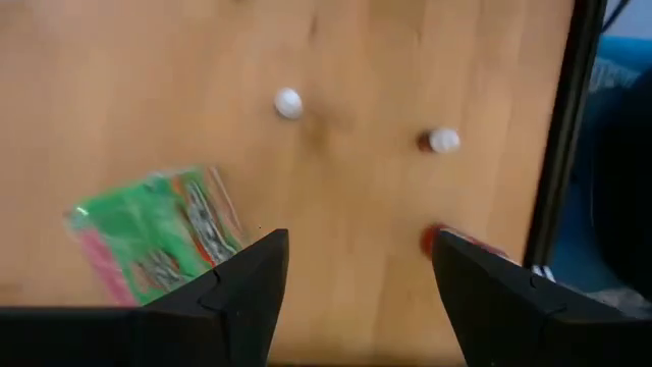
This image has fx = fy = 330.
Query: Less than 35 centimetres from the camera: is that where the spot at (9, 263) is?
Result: Yes.
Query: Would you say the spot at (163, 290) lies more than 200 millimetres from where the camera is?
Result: No.
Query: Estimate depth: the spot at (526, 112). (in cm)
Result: 30.1 centimetres.
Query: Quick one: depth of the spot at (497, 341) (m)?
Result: 0.071 metres.
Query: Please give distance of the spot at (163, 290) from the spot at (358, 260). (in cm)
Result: 17.9 centimetres.
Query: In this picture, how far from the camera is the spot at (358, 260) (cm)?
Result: 28.9 centimetres.
